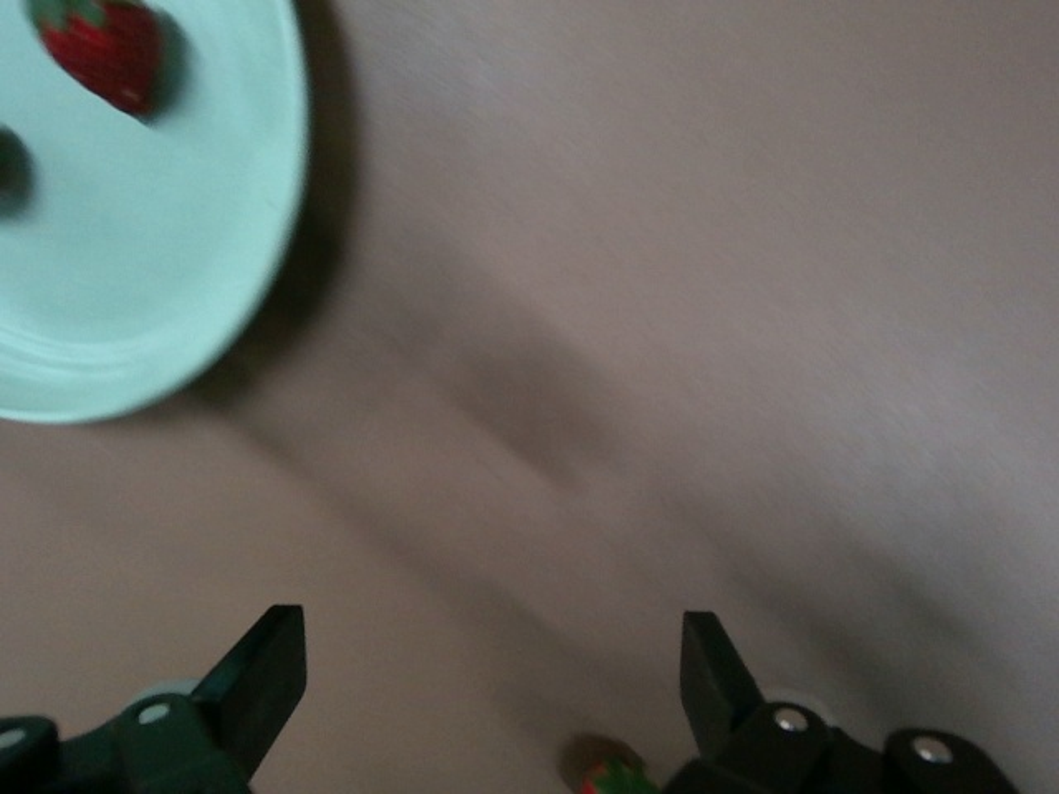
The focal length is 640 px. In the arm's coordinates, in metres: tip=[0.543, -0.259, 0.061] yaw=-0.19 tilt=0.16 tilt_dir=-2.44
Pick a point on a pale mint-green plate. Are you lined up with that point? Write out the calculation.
Pale mint-green plate: at (141, 252)
Going straight down, the gripper lands at: (524, 538)
Gap right in the image: about -0.127 m
Gap up in the image: about 0.104 m
Image right, in the arm's axes = (cos(yaw), sin(yaw)) = (cos(-0.19), sin(-0.19)) = (0.982, -0.189)
Image up, in the arm's axes = (-sin(yaw), cos(yaw)) = (0.189, 0.982)
Move = gap right * image right + gap up * image up = -0.127 * (0.982, -0.189) + 0.104 * (0.189, 0.982) = (-0.105, 0.126) m
Goal = tip + move = (0.543, -0.259) + (-0.105, 0.126) = (0.438, -0.133) m
Distance to move = sqrt((-0.105)^2 + 0.126^2) = 0.164 m
Lined up (within 0.02 m)? 0.164 >= 0.02, so no
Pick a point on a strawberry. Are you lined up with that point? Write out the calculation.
Strawberry: at (105, 42)
Going straight down, the gripper lands at: (524, 538)
Gap right in the image: about -0.111 m
Gap up in the image: about 0.160 m
Image right, in the arm's axes = (cos(yaw), sin(yaw)) = (cos(-0.19), sin(-0.19)) = (0.982, -0.189)
Image up, in the arm's axes = (-sin(yaw), cos(yaw)) = (0.189, 0.982)
Move = gap right * image right + gap up * image up = -0.111 * (0.982, -0.189) + 0.160 * (0.189, 0.982) = (-0.079, 0.178) m
Goal = tip + move = (0.543, -0.259) + (-0.079, 0.178) = (0.464, -0.081) m
Distance to move = sqrt((-0.079)^2 + 0.178^2) = 0.195 m
Lined up (within 0.02 m)? 0.195 >= 0.02, so no
